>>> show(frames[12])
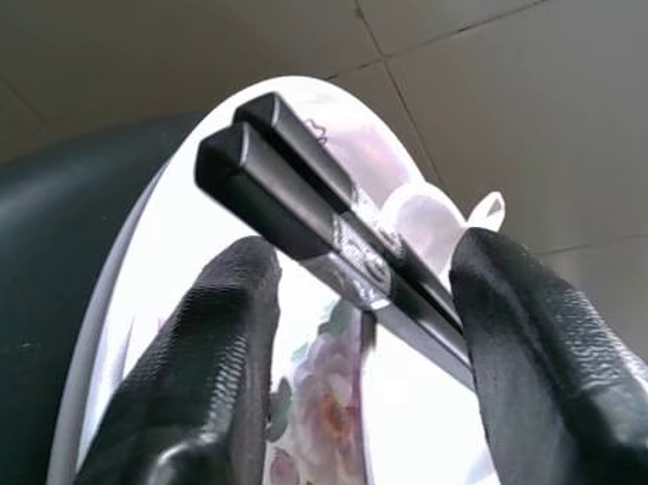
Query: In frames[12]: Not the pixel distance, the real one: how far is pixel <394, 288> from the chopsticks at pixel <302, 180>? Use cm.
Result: 3 centimetres
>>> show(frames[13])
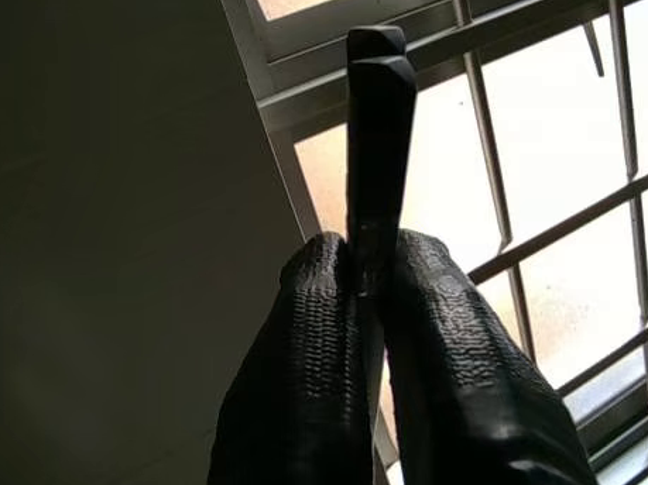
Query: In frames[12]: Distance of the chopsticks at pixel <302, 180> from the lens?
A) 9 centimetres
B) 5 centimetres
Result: A
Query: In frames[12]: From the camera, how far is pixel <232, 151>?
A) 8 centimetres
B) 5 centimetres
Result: A
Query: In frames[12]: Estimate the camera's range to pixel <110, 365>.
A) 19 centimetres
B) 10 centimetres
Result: B
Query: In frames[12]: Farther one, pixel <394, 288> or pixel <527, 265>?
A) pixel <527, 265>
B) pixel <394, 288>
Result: B
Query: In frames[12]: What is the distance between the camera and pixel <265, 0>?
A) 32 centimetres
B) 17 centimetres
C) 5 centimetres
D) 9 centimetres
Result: A
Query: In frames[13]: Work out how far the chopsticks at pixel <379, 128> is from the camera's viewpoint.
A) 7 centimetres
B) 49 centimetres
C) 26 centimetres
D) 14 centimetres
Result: A
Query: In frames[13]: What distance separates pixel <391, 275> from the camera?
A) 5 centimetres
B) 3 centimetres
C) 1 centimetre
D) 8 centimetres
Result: D
